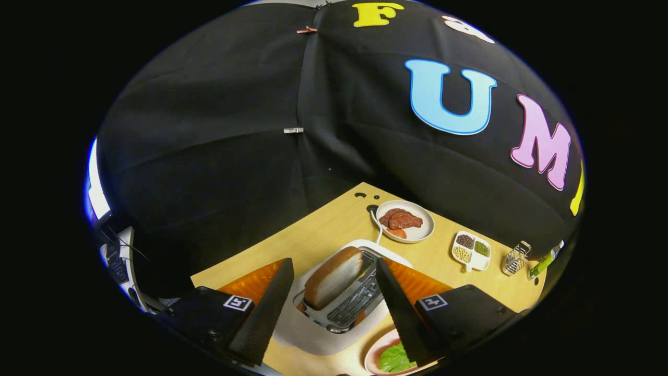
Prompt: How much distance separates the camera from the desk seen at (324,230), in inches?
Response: 19.5 in

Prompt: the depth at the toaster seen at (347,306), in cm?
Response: 15.6 cm

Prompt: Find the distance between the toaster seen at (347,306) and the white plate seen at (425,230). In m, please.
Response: 0.426 m

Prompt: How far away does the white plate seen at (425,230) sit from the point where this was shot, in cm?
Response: 48.8 cm

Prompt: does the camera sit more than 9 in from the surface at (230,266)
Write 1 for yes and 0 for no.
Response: 1

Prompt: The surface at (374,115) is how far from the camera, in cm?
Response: 61.5 cm

